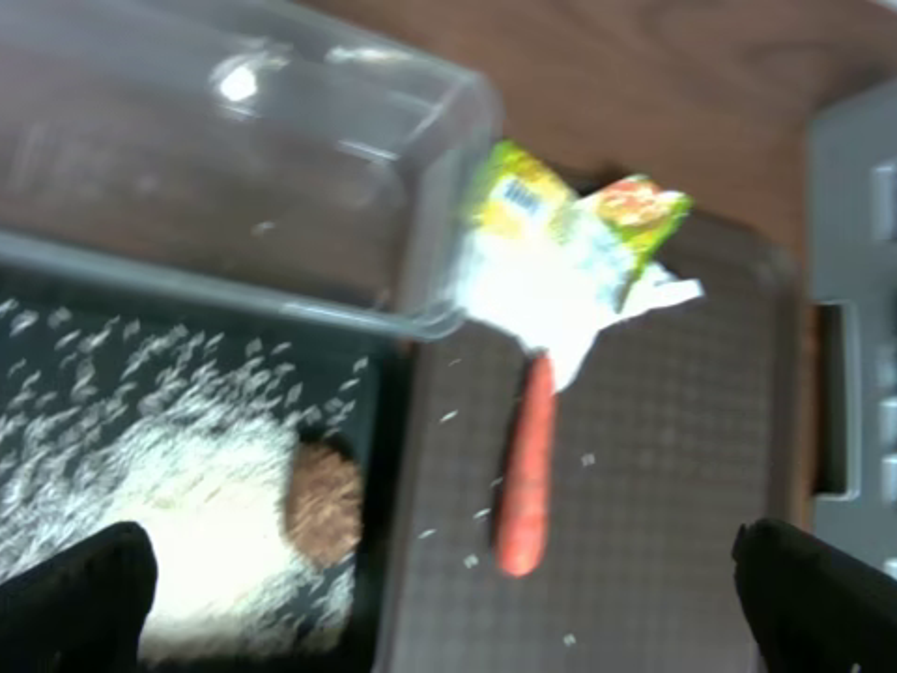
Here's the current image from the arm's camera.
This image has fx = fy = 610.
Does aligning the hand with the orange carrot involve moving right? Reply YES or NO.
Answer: YES.
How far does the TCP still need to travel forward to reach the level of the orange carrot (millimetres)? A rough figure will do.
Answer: Roughly 222 mm ahead of the tips.
